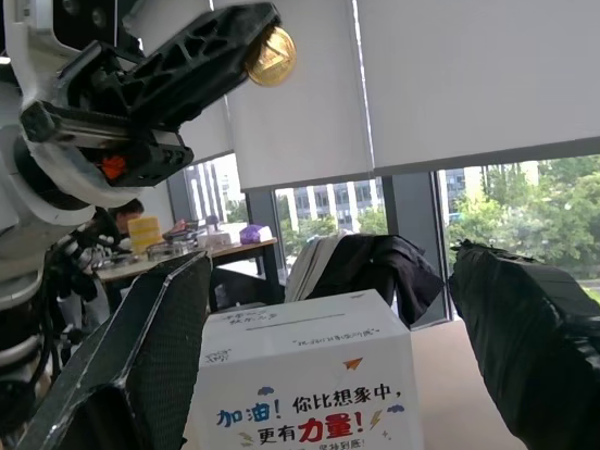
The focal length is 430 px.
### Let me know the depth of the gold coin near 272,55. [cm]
15.6 cm.

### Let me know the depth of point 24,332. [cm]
29.5 cm.

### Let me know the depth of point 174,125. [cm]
18.8 cm.

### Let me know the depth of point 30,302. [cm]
28.9 cm.

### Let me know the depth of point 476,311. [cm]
9.1 cm.

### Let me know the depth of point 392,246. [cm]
91.3 cm.

